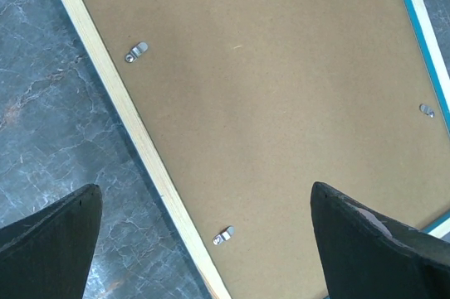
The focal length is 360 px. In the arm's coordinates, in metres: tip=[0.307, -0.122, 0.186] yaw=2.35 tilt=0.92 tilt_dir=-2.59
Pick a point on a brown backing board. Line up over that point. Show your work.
Brown backing board: pixel (278, 84)
Going straight down, the gripper lands at: (155, 169)
Offset right in the image ≈ 0.118 m
Offset up in the image ≈ 0.079 m
Image right, in the arm's axes = (cos(yaw), sin(yaw)) = (cos(2.35), sin(2.35)) = (-0.703, 0.711)
Image up, in the arm's axes = (-sin(yaw), cos(yaw)) = (-0.711, -0.703)
Move = offset right * image right + offset up * image up = 0.118 * (-0.703, 0.711) + 0.079 * (-0.711, -0.703) = (-0.139, 0.028) m
New position = tip + move = (0.307, -0.122) + (-0.139, 0.028) = (0.168, -0.094) m
Distance to move = sqrt((-0.139)^2 + 0.028^2) = 0.142 m
Lined up before moving (within 0.02 m)? 0.142 >= 0.02, so no
